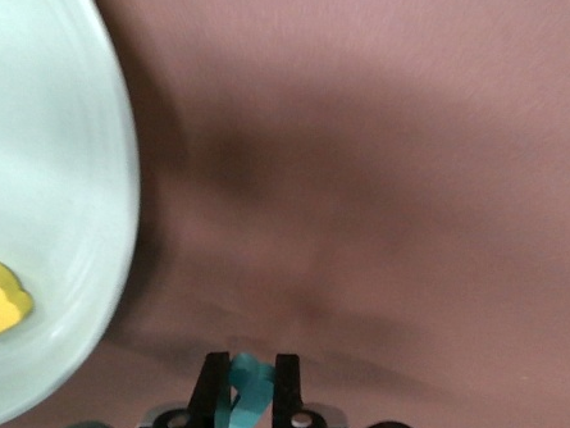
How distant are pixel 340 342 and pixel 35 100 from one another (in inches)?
4.89

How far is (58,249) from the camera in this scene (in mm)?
161

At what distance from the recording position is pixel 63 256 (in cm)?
16.2

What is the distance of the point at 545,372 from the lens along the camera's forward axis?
170 mm

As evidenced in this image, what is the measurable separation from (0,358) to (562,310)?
0.615 feet

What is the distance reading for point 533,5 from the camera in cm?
13.1

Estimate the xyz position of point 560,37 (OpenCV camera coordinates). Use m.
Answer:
(0.075, -0.048, 0.133)

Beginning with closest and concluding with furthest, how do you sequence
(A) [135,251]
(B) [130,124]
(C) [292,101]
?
(B) [130,124] → (C) [292,101] → (A) [135,251]

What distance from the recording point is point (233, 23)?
137 millimetres

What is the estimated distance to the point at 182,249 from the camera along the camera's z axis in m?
0.163

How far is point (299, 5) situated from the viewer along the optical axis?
0.442 ft

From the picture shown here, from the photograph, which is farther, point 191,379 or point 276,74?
point 191,379

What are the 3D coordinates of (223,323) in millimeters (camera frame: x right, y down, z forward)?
(-21, 38, 172)

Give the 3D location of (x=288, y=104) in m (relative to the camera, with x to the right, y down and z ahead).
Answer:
(0.001, -0.032, 0.145)

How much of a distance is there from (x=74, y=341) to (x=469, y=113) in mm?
135

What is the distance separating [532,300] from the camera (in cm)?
16.1

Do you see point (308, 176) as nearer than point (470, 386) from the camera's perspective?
Yes

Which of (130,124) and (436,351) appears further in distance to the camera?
(436,351)

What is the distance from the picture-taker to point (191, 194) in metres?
0.156

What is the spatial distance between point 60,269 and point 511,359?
0.154 m

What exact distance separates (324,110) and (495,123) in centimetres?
4.9

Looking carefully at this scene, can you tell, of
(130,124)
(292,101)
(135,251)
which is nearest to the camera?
(130,124)

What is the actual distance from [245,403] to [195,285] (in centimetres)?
4.2
